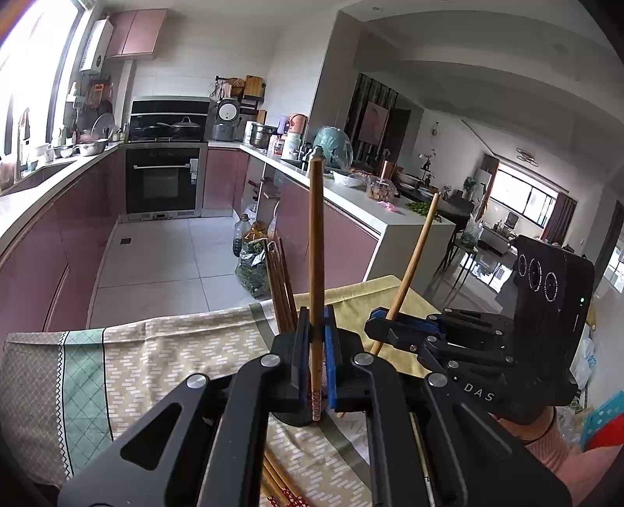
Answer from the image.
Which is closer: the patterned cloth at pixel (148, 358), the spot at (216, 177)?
The patterned cloth at pixel (148, 358).
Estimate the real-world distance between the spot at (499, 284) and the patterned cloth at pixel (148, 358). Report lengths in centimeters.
469.6 cm.
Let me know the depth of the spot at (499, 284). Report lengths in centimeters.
332.4 cm.
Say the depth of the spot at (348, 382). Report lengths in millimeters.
73 mm.
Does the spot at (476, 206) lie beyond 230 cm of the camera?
Yes.
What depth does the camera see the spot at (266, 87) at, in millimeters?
2318 mm.
